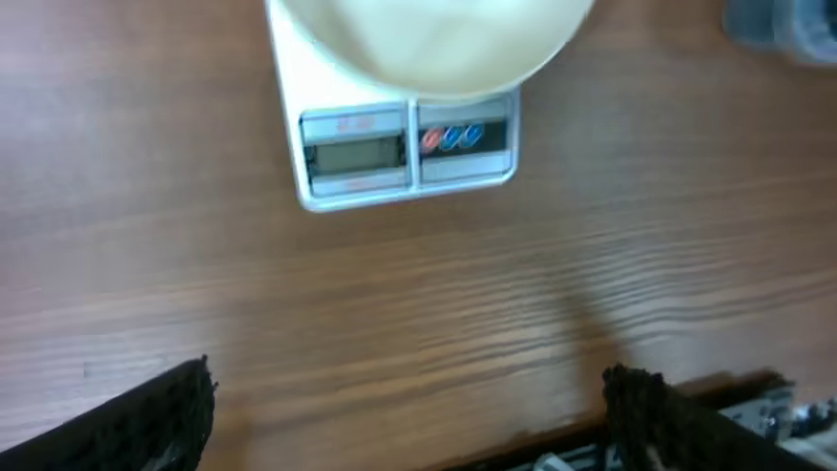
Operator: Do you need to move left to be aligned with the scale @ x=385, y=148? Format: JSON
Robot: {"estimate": true}
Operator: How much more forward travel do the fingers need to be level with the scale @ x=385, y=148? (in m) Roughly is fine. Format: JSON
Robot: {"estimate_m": 0.20}
